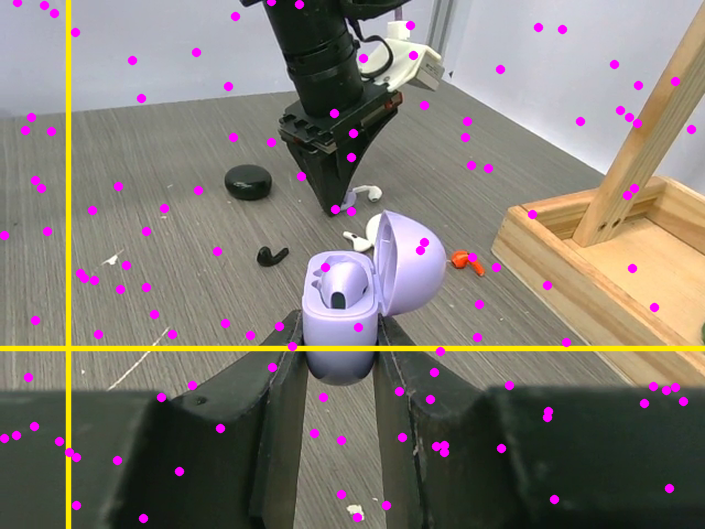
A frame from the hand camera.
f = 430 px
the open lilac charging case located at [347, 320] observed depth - 0.108m
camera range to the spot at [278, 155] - 0.525m
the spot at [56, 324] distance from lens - 0.310m
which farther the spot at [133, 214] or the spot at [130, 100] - the spot at [130, 100]
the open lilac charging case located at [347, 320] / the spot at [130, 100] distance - 0.670m
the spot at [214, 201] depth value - 0.442m
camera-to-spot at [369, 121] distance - 0.377m
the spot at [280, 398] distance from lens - 0.088m
